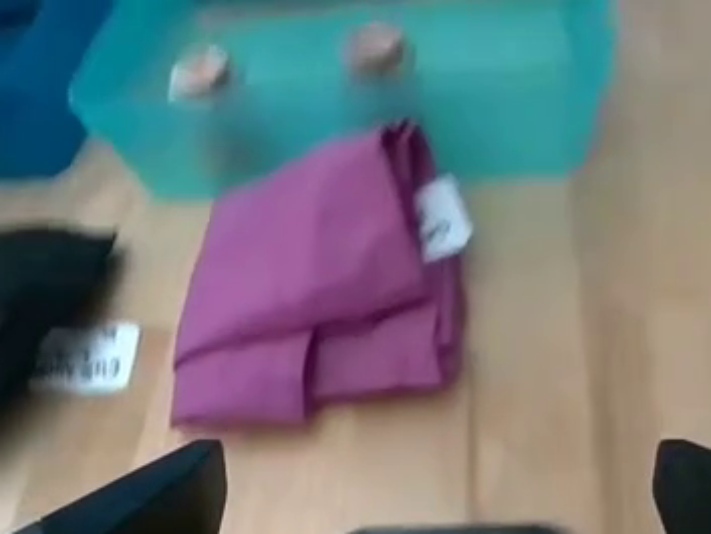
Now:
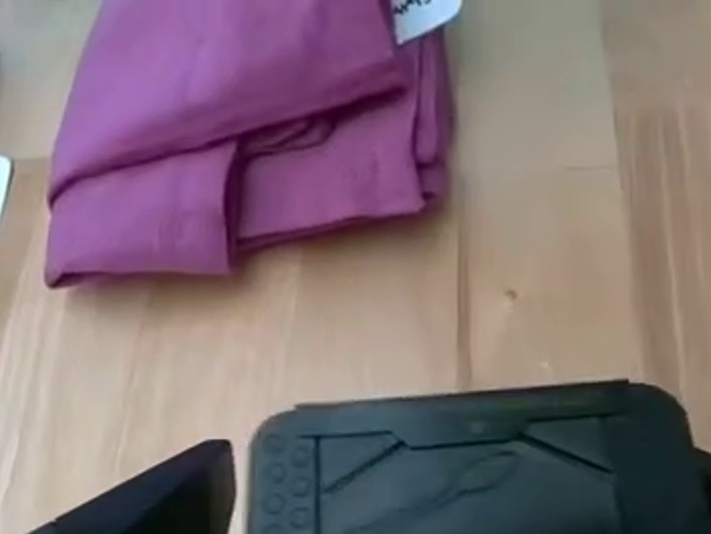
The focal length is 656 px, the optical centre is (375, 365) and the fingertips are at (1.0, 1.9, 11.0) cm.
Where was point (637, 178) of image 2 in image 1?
[597, 362]
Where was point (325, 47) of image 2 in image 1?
[375, 269]
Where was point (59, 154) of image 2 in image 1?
[182, 333]
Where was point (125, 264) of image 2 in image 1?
[229, 415]
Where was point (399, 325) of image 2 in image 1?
[425, 464]
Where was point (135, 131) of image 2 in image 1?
[242, 322]
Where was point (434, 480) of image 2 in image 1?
out of view
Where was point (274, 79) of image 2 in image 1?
[341, 291]
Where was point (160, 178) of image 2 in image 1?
[257, 355]
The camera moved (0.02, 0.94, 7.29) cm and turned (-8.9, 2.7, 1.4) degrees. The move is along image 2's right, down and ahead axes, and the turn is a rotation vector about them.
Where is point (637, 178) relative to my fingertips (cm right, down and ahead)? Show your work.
Match in image 1: (597, 362)
Lens distortion: small
Corrected for the turn = (597, 362) rotated by (8.9, -2.7, -1.4) degrees = (564, 255)
Disparity in y = 255 − 178 = 77 px
Pixels from centre = 255 − 365 = -110 px
Depth = (focal length × move down − pixels from centre × move ahead) ÷ disparity = (656 × 0.94 − (-110) × 7.29) ÷ 77 = (616.64 − (-801.9)) ÷ 77 = 1418.54 ÷ 77 = 18.4 cm
Right of the camera = (x − centre x) × depth ÷ focal length = (637 − 375) × 18.4 ÷ 656 = 7.3 cm
Down from the camera = (y − centre y) × depth ÷ focal length = (178 − 365) × 18.4 ÷ 656 = -5.2 cm
Offset = (right, down, depth) − fingertips = (7.3, -5.2, 18.4) − (1.0, 1.9, 11.0) = (6.3, -7.1, 7.4) cm
Between the fingers? no
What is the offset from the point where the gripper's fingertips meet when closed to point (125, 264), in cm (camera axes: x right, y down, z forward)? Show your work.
Match in image 1: (229, 415)
Lens distortion: small
Corrected for the turn = (229, 415) rotated by (8.9, -2.7, -1.4) degrees = (196, 317)
Disparity in x = 196 − 125 = 71 px
Pixels from centre = 196 − 375 = -179 px
Depth = (focal length × move right − pixels from centre × move ahead) ÷ disparity = (656 × 0.02 − (-179) × 7.29) ÷ 71 = (13.12 − (-1304.91)) ÷ 71 = 1318.03 ÷ 71 = 18.6 cm
Right of the camera = (x − centre x) × depth ÷ focal length = (125 − 375) × 18.6 ÷ 656 = -7.1 cm
Down from the camera = (y − centre y) × depth ÷ focal length = (264 − 365) × 18.6 ÷ 656 = -2.9 cm
Offset = (right, down, depth) − fingertips = (-7.1, -2.9, 18.6) − (1.0, 1.9, 11.0) = (-8.1, -4.8, 7.6) cm
Between the fingers? no
